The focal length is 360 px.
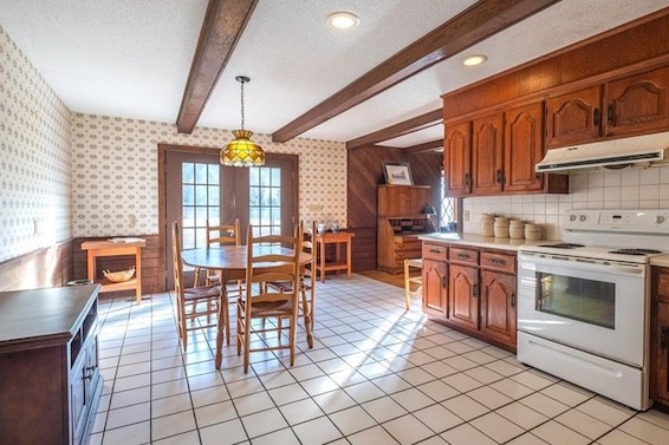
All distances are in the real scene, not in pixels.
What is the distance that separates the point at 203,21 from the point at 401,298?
143 inches

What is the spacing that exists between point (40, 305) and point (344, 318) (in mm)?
2633

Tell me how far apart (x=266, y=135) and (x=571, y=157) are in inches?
169

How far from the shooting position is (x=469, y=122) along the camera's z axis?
3.51 m

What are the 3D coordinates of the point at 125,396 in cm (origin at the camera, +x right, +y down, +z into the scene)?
(-129, 108, 230)

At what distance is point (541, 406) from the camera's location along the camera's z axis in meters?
2.11

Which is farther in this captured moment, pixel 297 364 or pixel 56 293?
pixel 297 364

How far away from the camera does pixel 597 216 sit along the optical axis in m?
2.70

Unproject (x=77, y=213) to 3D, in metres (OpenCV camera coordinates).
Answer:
(-3.18, -0.12, 4.61)

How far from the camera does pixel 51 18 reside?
231cm

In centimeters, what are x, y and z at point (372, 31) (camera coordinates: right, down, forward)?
(26, -126, 240)

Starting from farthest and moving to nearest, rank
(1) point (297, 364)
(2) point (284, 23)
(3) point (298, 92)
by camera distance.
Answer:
(3) point (298, 92) → (1) point (297, 364) → (2) point (284, 23)

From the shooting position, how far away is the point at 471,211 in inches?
154

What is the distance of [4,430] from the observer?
4.50ft

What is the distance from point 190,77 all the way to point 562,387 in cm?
363

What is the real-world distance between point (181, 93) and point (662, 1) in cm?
388

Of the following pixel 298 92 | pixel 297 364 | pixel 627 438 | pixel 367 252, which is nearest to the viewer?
pixel 627 438

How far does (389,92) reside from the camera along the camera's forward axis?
3.70 meters

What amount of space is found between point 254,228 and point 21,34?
362cm

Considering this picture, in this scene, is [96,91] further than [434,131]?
No

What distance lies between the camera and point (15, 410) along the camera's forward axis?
138 cm

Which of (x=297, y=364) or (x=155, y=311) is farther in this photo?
(x=155, y=311)

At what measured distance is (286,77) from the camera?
3.26 m
